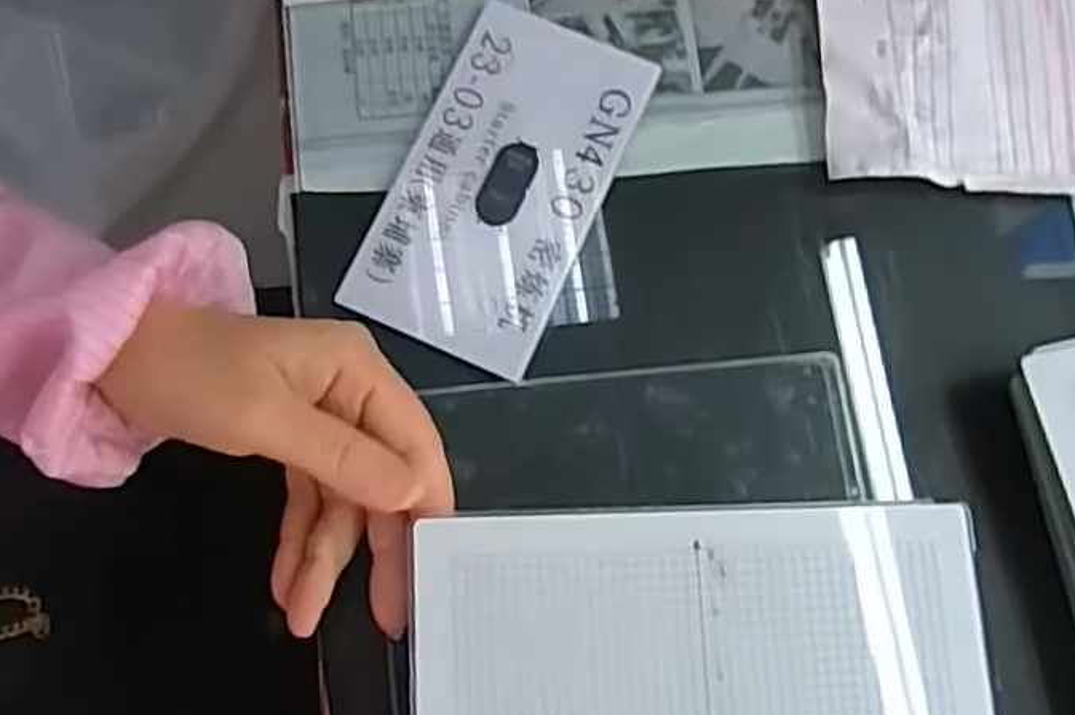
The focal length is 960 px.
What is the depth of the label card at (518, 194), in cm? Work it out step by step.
Edges: (571, 30), (424, 345)
True size ≈ 14.2 cm
Apparent size = √((571 − 424)² + (345 − 30)²) = 348 px
Distance from the camera = focal length × true size / apparent size = 960 × 14.2 / 348 = 39.2 cm
